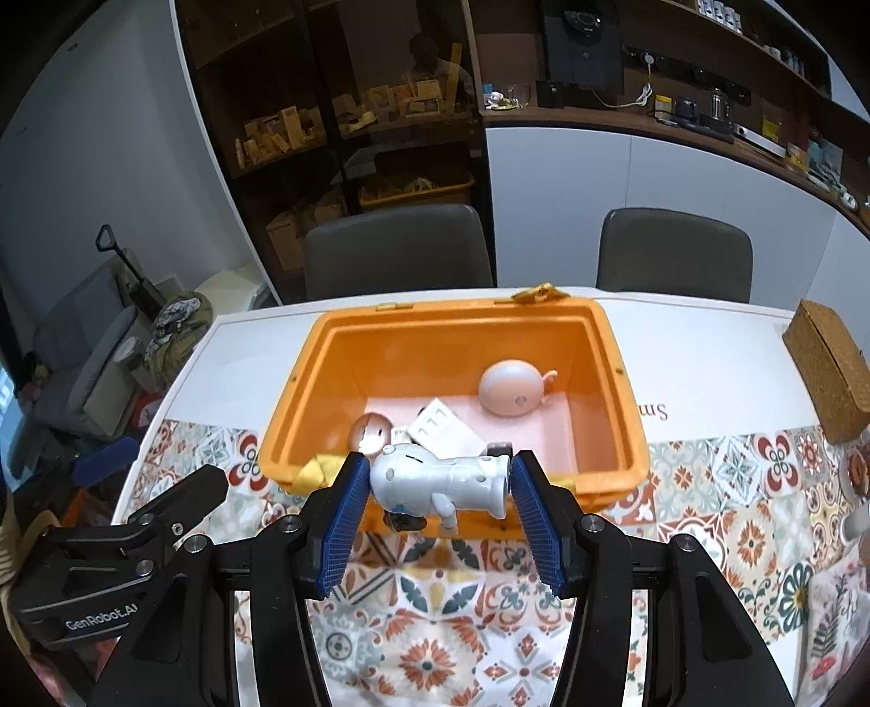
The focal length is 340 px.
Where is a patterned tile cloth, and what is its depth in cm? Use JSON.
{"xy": [435, 626], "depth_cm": 25.6}
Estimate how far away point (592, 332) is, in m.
0.291
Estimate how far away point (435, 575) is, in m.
0.291
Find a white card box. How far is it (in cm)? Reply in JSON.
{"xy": [443, 430], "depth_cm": 34.1}
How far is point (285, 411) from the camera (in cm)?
26.7
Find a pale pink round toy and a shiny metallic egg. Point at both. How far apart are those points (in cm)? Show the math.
Pale pink round toy: at (514, 390), depth: about 34.4 cm
Shiny metallic egg: at (371, 433), depth: about 36.2 cm
Difference in the image plane: about 16.0 cm
Depth difference = 36.2 - 34.4 = 1.8 cm
Total distance = sqrt(difference in the image plane^2 + depth difference^2) = sqrt(16.0^2 + 1.8^2) = 16.1 cm
